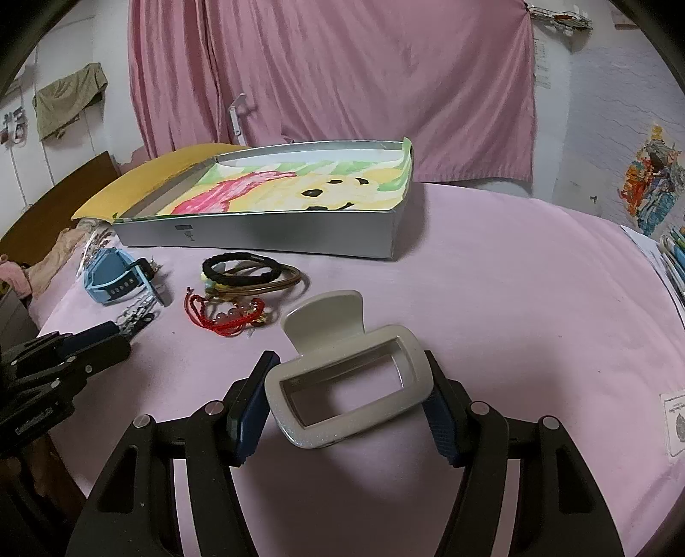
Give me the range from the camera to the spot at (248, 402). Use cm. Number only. 7.6
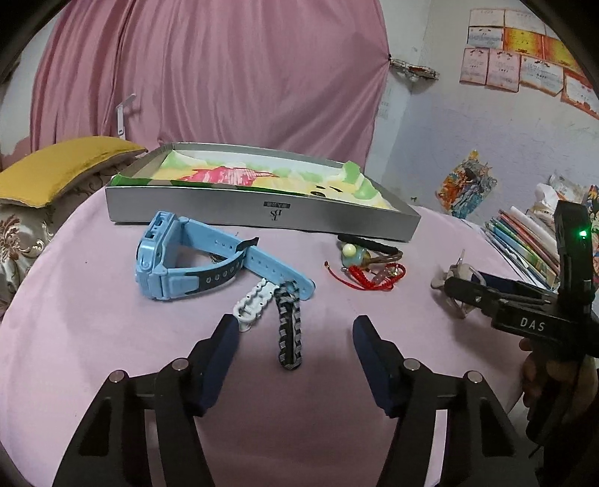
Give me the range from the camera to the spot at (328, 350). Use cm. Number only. 12.5
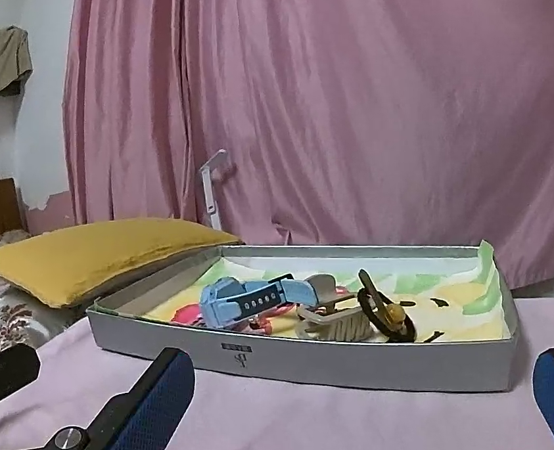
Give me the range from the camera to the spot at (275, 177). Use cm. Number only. 151.5
